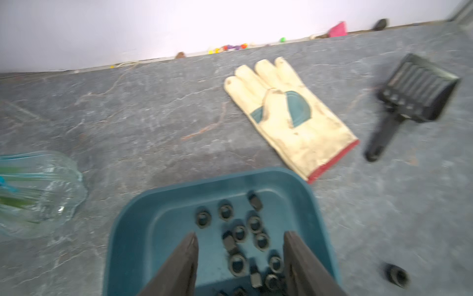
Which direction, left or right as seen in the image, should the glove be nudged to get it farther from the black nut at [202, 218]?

right

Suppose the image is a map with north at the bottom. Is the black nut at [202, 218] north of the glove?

yes

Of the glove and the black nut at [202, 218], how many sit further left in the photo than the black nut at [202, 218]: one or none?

none

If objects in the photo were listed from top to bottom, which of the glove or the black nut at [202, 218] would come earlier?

the glove

